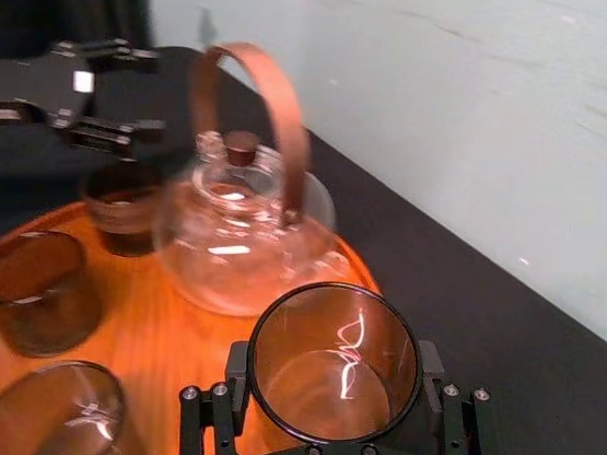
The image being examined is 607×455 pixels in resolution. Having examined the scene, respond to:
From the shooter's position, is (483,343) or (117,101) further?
(117,101)

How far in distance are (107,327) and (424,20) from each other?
37.6 cm

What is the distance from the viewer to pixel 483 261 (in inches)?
15.82

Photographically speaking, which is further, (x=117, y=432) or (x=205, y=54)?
(x=205, y=54)

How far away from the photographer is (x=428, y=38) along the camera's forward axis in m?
0.394

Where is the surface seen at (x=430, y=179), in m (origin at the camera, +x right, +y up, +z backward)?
(0.133, 0.050, -0.448)

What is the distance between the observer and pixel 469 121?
15.24 inches

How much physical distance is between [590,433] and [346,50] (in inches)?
16.72

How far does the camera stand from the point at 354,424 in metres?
0.184

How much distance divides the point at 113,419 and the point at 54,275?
0.128 meters

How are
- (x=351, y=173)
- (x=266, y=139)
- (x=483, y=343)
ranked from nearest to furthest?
(x=483, y=343) → (x=351, y=173) → (x=266, y=139)

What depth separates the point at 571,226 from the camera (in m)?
0.340

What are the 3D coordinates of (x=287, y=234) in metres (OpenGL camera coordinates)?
(-0.011, -0.005, -0.299)

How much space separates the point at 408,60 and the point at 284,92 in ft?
0.746

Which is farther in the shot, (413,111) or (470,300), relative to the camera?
(413,111)

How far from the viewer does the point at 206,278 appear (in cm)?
31.2

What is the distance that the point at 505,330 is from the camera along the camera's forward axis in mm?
340

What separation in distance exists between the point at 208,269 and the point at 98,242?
5.65 inches

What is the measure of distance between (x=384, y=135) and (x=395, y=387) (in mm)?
350

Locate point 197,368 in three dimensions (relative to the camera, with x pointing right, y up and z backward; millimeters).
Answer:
(-73, -98, -301)

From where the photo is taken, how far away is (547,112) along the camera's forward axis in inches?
12.88

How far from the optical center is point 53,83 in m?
0.326

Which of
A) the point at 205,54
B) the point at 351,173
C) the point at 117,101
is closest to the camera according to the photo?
the point at 205,54
